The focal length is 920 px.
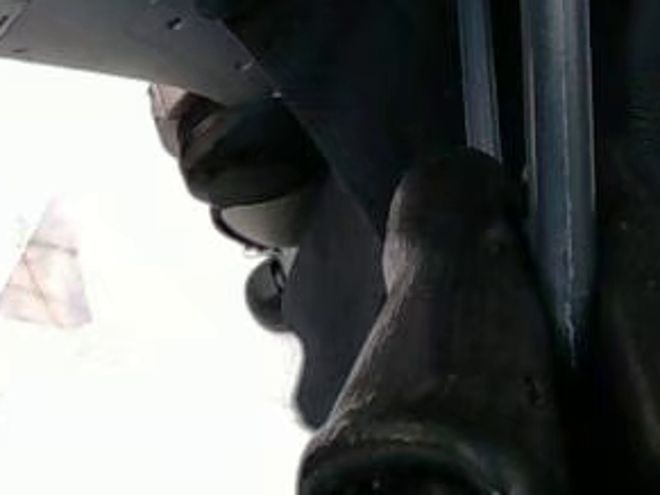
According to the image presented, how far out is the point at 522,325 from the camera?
63 mm

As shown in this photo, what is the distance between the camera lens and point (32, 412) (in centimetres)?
80.9

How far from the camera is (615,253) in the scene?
6.8cm

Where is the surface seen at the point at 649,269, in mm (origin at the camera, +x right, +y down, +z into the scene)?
(23, 2, 65)

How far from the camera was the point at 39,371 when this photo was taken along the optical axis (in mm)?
819

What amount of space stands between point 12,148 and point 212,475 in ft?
1.224

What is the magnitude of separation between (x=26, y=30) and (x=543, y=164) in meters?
0.232

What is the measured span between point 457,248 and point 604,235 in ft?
0.040

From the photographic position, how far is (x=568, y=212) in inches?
2.72

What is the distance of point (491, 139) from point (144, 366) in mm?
718

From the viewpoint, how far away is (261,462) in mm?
740

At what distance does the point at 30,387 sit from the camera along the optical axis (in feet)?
2.679

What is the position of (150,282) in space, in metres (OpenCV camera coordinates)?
(-0.152, 0.028, 0.817)

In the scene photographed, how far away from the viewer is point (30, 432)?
0.803 m

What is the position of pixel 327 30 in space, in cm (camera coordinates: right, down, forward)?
(0.0, -3.2, 13.2)

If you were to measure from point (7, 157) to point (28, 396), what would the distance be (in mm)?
229

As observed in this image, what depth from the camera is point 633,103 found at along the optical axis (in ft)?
0.332
